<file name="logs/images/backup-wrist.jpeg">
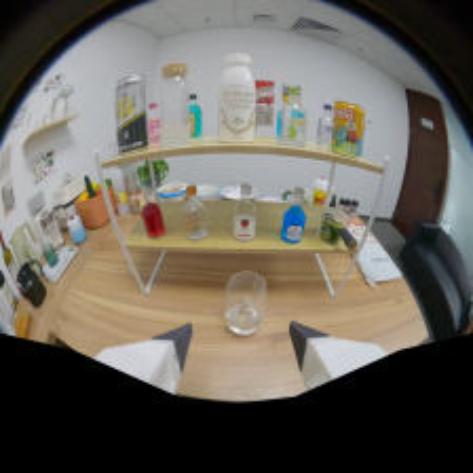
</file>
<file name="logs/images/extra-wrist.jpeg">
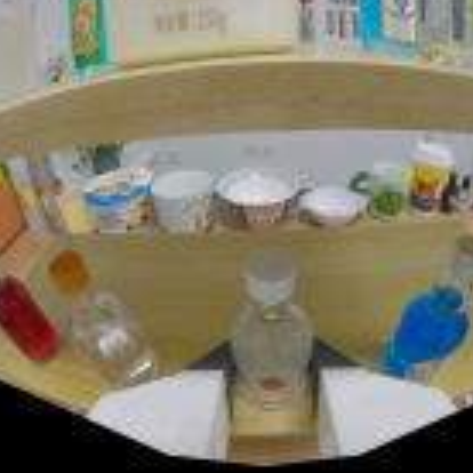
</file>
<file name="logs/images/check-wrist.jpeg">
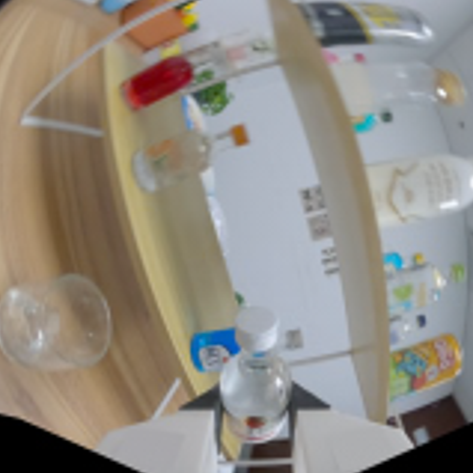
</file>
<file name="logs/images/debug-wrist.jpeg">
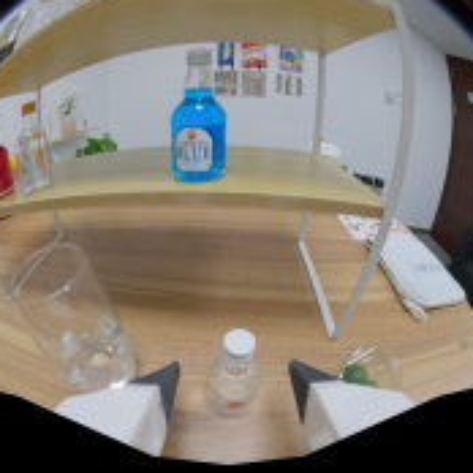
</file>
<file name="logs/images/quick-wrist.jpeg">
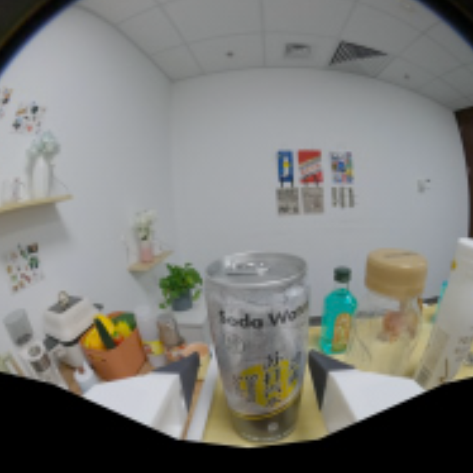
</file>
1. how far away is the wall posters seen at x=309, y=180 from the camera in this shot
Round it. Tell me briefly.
179 centimeters or so.
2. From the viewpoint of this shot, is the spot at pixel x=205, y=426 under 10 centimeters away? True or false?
false
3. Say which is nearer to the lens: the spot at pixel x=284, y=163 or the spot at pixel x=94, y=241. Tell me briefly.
Closer: the spot at pixel x=94, y=241
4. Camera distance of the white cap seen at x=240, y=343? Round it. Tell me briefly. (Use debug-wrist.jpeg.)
Maybe 12 centimeters.
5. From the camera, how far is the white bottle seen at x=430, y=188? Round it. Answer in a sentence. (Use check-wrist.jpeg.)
It's roughly 15 centimeters from the lens.
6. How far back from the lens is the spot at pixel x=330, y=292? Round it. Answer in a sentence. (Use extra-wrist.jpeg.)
It's roughly 22 centimeters from the lens.
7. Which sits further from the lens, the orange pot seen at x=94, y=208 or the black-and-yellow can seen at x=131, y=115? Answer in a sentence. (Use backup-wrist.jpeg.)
The orange pot is the more distant one.
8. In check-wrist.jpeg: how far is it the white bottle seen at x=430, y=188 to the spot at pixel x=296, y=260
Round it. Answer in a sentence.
It's about 190 centimeters.
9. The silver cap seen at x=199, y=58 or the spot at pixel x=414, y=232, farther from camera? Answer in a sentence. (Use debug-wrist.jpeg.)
The spot at pixel x=414, y=232 is further away.
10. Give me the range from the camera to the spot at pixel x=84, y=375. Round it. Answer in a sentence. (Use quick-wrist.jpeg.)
The spot at pixel x=84, y=375 sits about 40 centimeters away.
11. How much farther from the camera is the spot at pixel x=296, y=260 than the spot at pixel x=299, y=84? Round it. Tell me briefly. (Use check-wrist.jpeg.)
Around 177 centimeters deeper.
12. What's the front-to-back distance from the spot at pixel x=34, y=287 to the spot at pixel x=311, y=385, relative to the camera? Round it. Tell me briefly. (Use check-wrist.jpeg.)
Estimated 202 centimeters.
